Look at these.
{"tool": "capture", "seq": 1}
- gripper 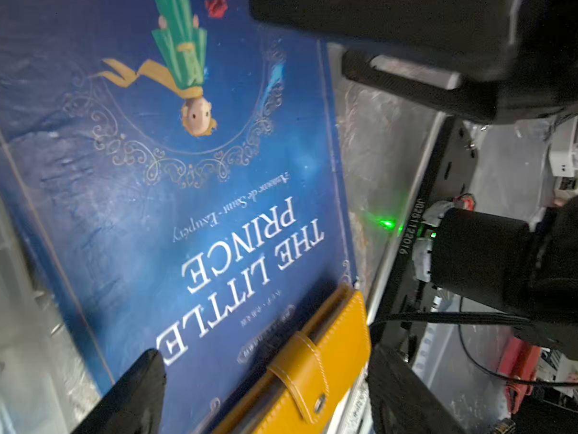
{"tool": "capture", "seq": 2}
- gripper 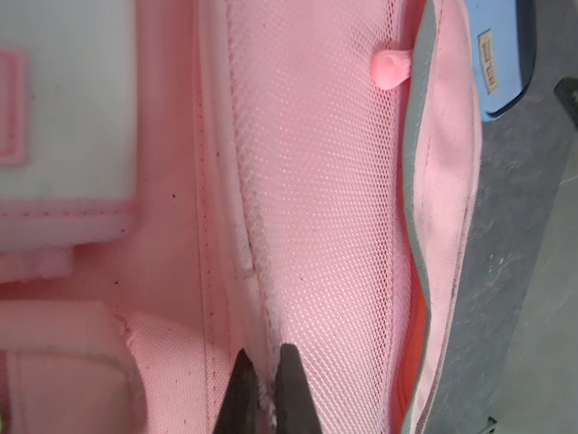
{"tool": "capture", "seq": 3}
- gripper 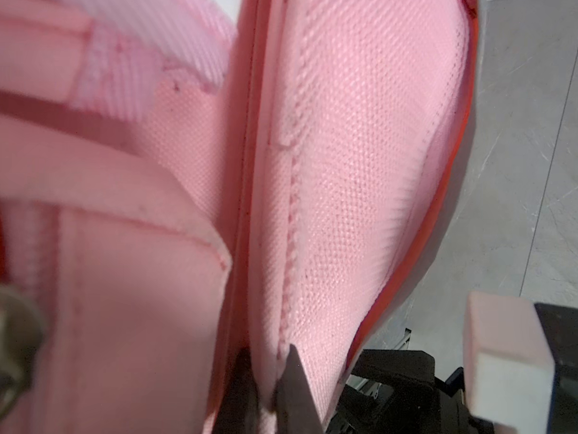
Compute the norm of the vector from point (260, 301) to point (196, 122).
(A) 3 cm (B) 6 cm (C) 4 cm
C
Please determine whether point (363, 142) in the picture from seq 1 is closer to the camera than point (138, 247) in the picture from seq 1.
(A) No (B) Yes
A
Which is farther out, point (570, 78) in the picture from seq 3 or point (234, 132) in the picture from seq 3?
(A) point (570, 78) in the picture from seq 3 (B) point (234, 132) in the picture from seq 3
A
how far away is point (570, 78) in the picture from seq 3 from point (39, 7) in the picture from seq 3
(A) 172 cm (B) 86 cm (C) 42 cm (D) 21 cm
B
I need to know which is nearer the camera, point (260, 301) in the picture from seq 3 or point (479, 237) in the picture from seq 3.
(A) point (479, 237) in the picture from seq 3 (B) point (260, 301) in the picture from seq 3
B
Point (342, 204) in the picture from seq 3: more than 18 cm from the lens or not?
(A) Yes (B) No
B
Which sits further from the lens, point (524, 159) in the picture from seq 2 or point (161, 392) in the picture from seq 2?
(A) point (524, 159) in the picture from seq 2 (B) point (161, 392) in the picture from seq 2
A
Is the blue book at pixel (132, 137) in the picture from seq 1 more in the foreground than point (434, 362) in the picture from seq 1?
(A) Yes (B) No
A
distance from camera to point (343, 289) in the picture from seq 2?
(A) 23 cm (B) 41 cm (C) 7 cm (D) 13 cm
D
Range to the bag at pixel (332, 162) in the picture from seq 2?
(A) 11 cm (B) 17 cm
A
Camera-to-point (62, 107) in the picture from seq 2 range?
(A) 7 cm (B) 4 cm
A
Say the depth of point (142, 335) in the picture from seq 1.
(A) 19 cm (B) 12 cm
B
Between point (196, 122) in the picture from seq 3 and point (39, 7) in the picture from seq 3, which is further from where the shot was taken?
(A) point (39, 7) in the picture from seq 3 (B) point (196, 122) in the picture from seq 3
B
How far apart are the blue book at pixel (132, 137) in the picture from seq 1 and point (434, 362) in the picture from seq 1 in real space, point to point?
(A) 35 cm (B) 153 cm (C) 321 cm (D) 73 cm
A
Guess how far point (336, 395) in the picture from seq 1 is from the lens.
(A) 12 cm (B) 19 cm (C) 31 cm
B
